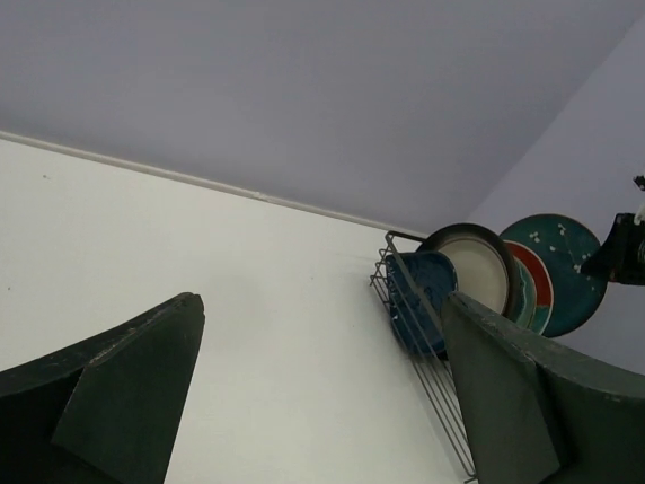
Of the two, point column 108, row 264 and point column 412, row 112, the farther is point column 412, row 112.
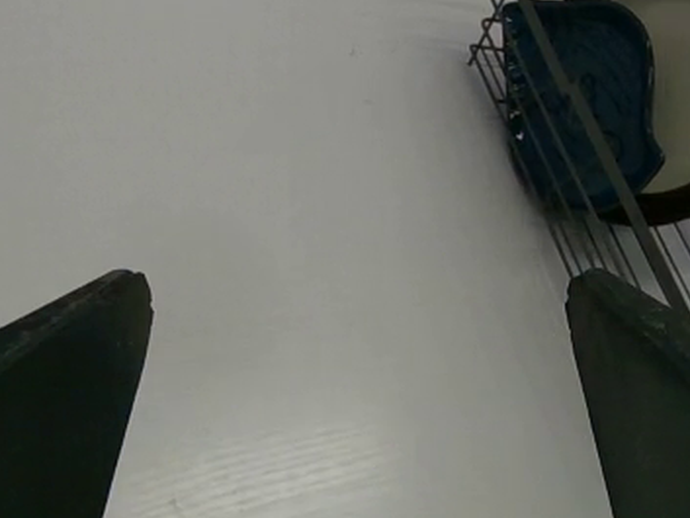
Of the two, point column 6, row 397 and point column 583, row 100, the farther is point column 583, row 100.
